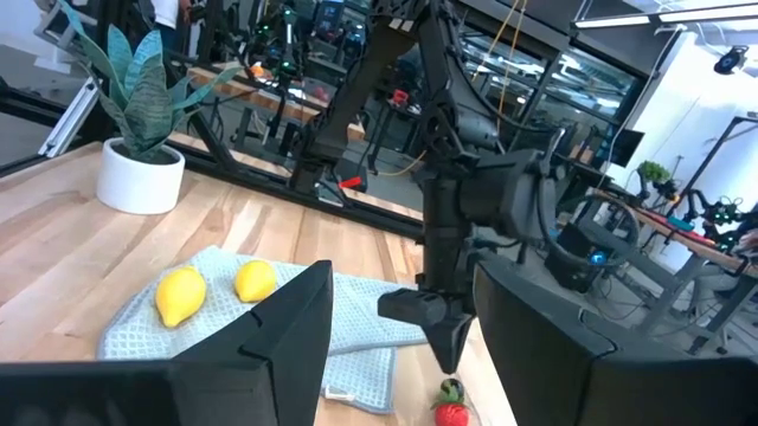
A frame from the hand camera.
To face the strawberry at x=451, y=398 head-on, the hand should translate seven centimetres to the right and twenty-seven centimetres down.
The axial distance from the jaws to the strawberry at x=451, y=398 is twenty-one centimetres.
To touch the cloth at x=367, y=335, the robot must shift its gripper two centimetres to the left, twenty-four centimetres down and twenty-nine centimetres forward.
